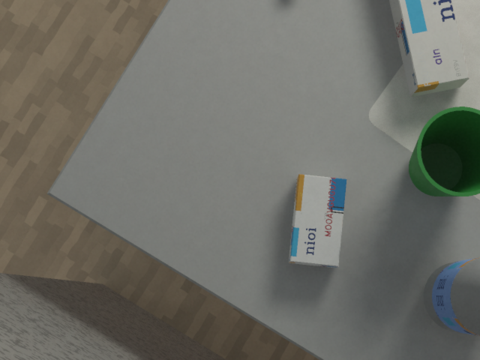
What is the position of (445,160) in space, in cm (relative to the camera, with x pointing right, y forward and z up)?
(17.8, 89.7, 1.7)

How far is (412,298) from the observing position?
0.89 meters

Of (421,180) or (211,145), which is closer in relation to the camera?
(421,180)

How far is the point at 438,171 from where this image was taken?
2.940 ft

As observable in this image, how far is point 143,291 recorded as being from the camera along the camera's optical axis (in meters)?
1.65

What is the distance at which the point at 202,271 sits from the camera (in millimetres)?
891

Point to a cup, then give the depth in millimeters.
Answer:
(448, 154), 898 millimeters

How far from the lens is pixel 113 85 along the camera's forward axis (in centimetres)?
168.9

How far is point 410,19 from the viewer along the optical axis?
2.872 feet

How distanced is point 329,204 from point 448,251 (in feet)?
0.38

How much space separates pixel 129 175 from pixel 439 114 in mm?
275

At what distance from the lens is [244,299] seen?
88.8 centimetres

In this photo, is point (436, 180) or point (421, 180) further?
point (436, 180)

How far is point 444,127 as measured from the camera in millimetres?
845

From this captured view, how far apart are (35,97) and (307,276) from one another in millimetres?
914

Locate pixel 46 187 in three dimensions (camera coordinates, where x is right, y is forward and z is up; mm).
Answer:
(-313, 1669, -13)

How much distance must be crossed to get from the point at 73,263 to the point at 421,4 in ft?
3.05
